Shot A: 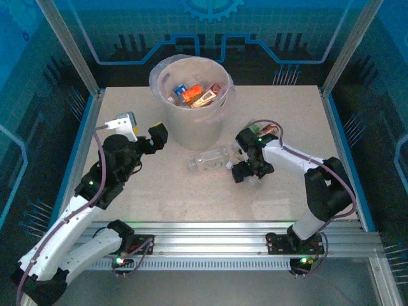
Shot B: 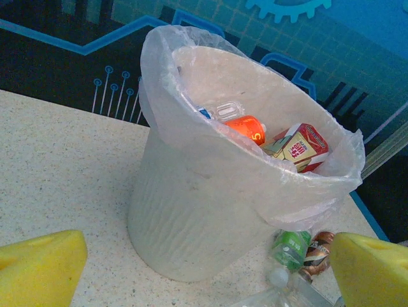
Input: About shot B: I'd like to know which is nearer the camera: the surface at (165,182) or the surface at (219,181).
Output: surface at (219,181)
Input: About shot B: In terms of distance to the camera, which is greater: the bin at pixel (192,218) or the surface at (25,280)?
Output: bin at pixel (192,218)
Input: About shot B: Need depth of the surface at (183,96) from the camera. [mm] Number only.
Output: 218
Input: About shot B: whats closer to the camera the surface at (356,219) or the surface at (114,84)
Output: surface at (114,84)
